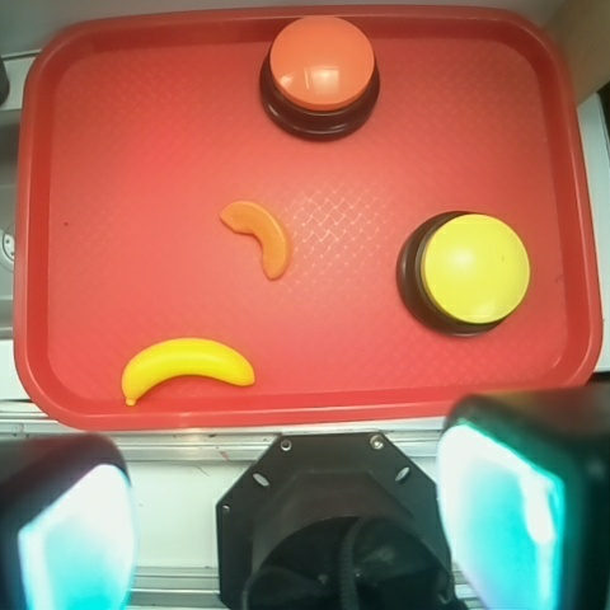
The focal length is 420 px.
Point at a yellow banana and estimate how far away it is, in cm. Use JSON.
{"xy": [187, 367], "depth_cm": 27.7}
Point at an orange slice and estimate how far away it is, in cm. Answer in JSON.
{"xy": [259, 237], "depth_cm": 29.5}
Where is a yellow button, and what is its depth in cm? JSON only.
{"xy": [474, 267], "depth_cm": 26.6}
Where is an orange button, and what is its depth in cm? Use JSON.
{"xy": [319, 64], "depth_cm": 27.2}
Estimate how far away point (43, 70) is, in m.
0.300
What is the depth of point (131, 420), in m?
0.281
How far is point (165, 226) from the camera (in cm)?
30.1
